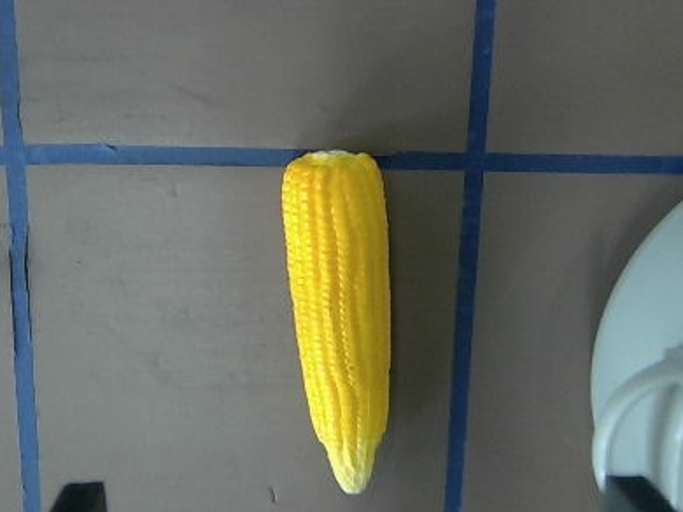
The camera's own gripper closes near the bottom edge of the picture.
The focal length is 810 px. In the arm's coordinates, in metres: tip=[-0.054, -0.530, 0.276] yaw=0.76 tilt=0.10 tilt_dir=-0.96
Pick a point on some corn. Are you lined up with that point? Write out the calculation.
Corn: pixel (337, 232)
Going straight down, the gripper lands at: (317, 233)
Gap right in the picture ~ 0.009 m
Gap up in the picture ~ 0.000 m
Picture right, in the arm's axes = (cos(yaw), sin(yaw)) = (cos(0.76), sin(0.76)) = (0.725, 0.689)
Picture up, in the arm's axes = (-sin(yaw), cos(yaw)) = (-0.689, 0.725)
Move = gap right * picture right + gap up * picture up = 0.009 * (0.725, 0.689) + 0.000 * (-0.689, 0.725) = (0.007, 0.006) m
New position = tip + move = (-0.054, -0.530) + (0.007, 0.006) = (-0.047, -0.524) m
Distance to move = sqrt(0.007**2 + 0.006**2) = 0.009 m
Lined up (within 0.02 m)? 0.009 < 0.02, so yes
